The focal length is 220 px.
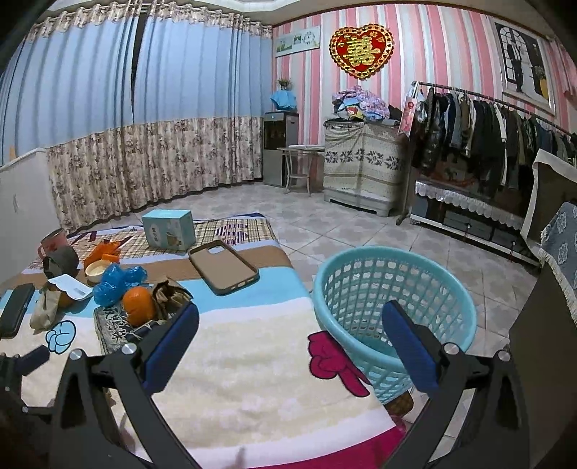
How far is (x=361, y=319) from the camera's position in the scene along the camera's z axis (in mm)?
431

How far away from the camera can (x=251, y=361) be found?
7.92 inches

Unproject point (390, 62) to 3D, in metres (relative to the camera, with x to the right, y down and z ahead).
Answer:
(1.124, -1.934, 1.702)

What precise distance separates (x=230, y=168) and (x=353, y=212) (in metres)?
1.733

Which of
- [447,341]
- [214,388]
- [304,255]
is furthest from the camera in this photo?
[304,255]

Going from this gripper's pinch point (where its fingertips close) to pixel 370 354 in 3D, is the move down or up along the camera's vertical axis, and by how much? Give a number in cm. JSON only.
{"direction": "down", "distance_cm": 7.9}

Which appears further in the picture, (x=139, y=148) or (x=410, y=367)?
(x=139, y=148)

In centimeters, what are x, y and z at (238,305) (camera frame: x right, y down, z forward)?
(-6.7, 9.2, 28.1)

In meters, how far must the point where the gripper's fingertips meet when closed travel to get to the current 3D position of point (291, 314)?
0.153

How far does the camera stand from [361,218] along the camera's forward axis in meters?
1.949

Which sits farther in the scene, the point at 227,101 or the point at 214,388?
the point at 227,101

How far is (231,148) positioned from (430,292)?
2904 millimetres

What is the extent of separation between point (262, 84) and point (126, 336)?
11.143ft

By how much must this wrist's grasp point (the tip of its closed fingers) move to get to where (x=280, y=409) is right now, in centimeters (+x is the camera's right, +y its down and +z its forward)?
(-0.9, 11.6, 2.3)

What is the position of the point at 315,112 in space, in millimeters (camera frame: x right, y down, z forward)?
(335, -1631, 2579)

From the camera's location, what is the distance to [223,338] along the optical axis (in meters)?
0.227

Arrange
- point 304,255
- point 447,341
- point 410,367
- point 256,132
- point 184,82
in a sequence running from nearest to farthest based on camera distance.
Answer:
point 410,367 < point 447,341 < point 304,255 < point 184,82 < point 256,132

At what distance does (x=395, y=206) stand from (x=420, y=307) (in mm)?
1942

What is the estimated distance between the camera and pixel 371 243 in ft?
4.975

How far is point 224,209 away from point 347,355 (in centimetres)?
208.9

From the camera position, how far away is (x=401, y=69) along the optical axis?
5.491 feet

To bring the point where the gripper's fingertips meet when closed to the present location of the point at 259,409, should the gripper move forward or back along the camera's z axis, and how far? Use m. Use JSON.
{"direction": "forward", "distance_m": 0.022}

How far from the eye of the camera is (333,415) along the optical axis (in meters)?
0.145

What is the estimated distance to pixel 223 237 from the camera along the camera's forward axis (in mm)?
461

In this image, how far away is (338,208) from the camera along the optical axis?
2.197 m

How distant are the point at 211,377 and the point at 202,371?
0.012m

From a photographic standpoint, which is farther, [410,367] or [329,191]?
[329,191]
